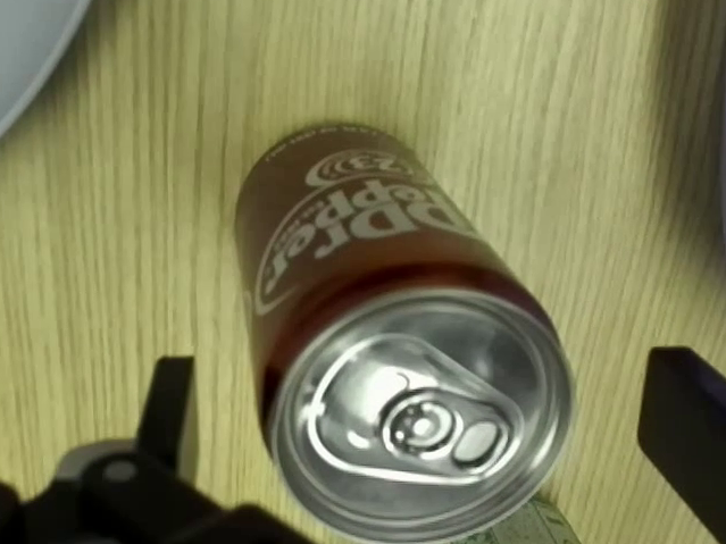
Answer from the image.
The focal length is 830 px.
I need to know which of the spot at pixel (464, 353) and the spot at pixel (383, 198) is farther from the camera.
Answer: spot at pixel (383, 198)
Distance from camera: which is greater, the spot at pixel (612, 318) or the spot at pixel (387, 296)?
Answer: spot at pixel (612, 318)
Camera distance of the spot at pixel (468, 14) (mm)? Leave out the unit.
Answer: 227
Range to the spot at pixel (125, 235) (mm)? Leave out the unit.
Answer: 233
Work out how far the spot at pixel (724, 97) is from the camera's viewpoint. (Unit: mm) Leave out the unit.
Answer: 244
Estimate the real-world distance between the spot at pixel (125, 235) and the spot at pixel (612, 318). (Unit: mm) Leave out the unit.
Answer: 153
What is the direct line distance between the spot at pixel (387, 296) and the spot at pixel (383, 198) (mm)? Leave out the unit.
Answer: 38
